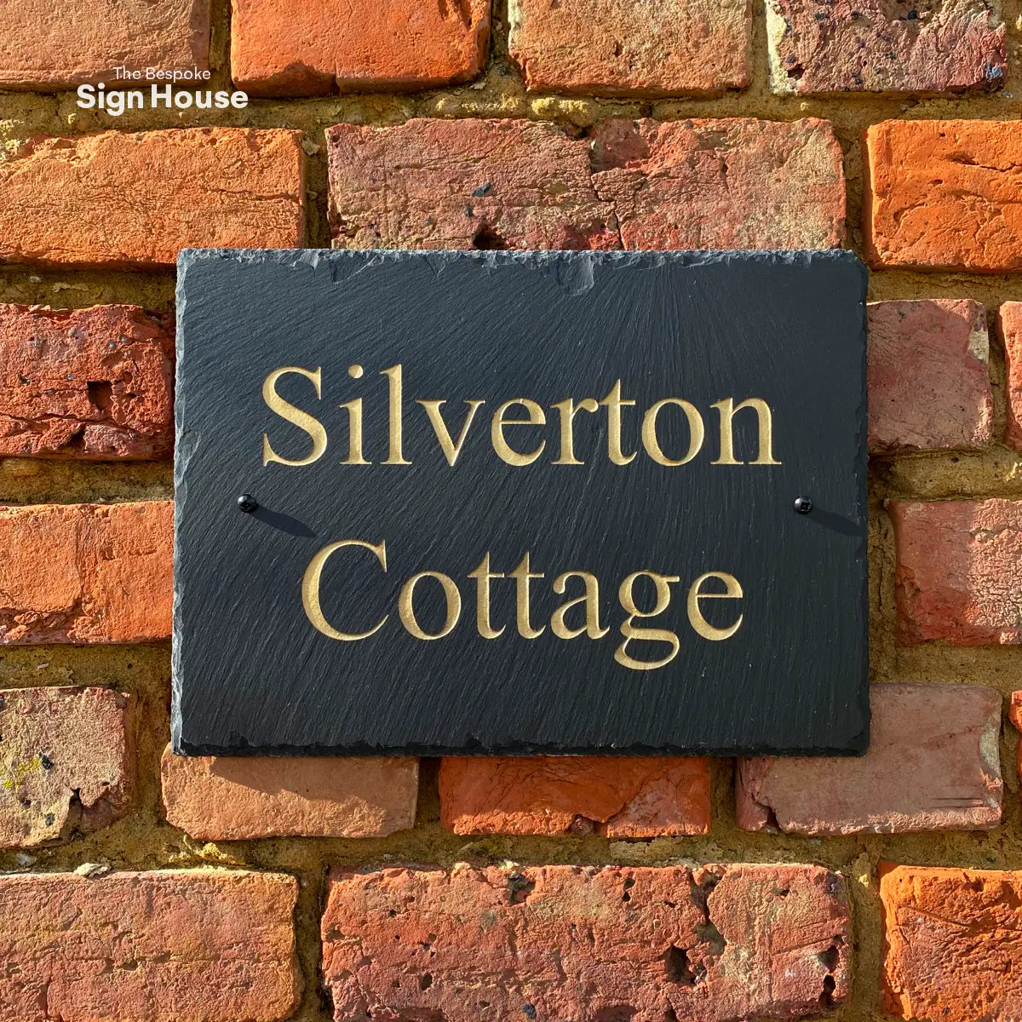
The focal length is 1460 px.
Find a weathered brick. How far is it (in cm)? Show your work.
Position in the image: (584, 183)
Endpoints: (331, 183), (842, 183)
Size in pixels = 842 - 331 = 511 px
Physical size ≈ 21.6 cm
Depth = focal length · physical size / size in pixels = 1460 · 21.6 / 511 = 61.7 cm
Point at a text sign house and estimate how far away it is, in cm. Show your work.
Position in the image: (521, 506)
Endpoints: (179, 506), (864, 501)
Size in pixels = √((864 - 179)² + (506 - 501)²) = 685 px
Physical size ≈ 27.7 cm
Depth = focal length · physical size / size in pixels = 1460 · 27.7 / 685 = 59.0 cm
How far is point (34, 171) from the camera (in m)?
0.617
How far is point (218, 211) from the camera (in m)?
0.615
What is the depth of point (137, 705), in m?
0.609
